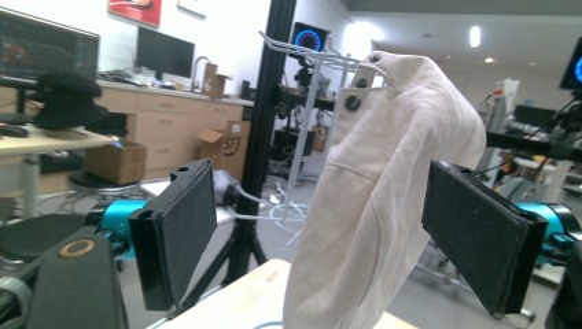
Find the distance between the spot at (85, 34) and the camera.
1.49 m.
Find the distance between the spot at (50, 28) and the camera.
1.38 m.
Find the distance between the hat at (383, 191) and the camera.
0.17 m.
Find the distance between the spot at (48, 207) and the camera.
1.94 m.
Find the distance between the spot at (120, 144) and the camera.
1.42 m.
Find the distance between the spot at (527, 100) and the camera.
4.94 m.
Quick one: depth of the spot at (35, 196)?
1.50 m or so.
